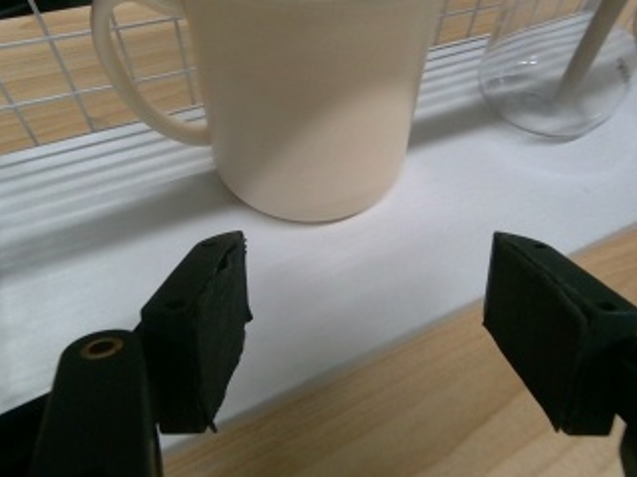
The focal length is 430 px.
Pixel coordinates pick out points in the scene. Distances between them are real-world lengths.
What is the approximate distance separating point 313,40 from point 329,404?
0.392 ft

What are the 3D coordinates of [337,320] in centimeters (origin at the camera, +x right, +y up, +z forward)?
(0.7, -3.0, 15.7)

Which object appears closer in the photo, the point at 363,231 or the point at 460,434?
the point at 460,434

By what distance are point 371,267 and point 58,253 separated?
122mm

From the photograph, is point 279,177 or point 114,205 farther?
point 114,205

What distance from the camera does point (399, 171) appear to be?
19.0cm

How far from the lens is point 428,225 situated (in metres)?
0.184

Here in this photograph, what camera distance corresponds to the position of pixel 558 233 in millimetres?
185

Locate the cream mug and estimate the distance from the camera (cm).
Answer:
(311, 98), 13.1 cm

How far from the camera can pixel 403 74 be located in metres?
0.137

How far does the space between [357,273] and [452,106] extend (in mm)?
120

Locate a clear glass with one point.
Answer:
(578, 64)

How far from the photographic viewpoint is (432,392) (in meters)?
0.158

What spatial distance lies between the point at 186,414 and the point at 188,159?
0.150 meters

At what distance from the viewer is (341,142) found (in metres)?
0.146

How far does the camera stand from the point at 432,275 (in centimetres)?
17.0

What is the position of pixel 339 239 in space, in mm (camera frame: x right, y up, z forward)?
(9, 0, 178)

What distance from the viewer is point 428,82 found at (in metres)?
0.243

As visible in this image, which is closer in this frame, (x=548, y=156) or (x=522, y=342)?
(x=522, y=342)
